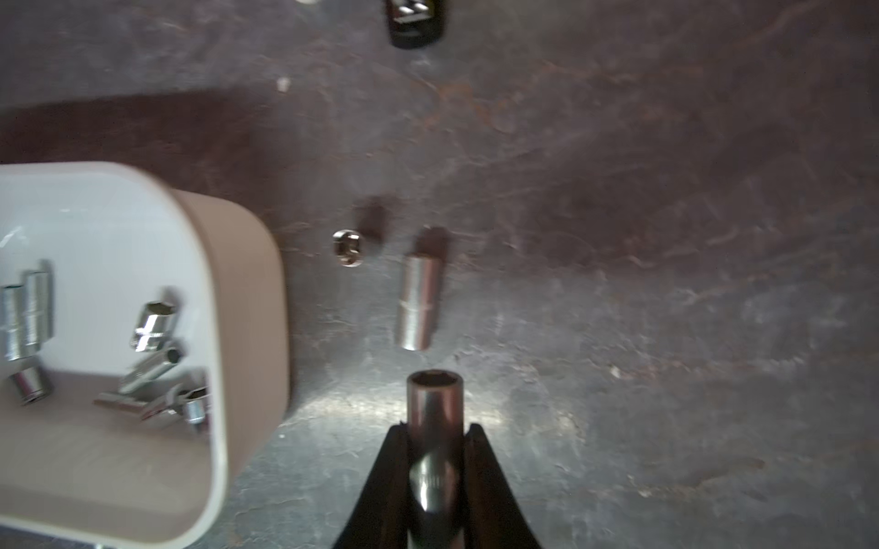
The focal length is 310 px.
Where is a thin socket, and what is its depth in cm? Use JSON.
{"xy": [416, 315], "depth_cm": 15.8}
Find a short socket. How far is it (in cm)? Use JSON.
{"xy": [154, 328], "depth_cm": 19.4}
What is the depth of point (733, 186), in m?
0.144
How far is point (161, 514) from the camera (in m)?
0.152
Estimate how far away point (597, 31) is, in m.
0.147
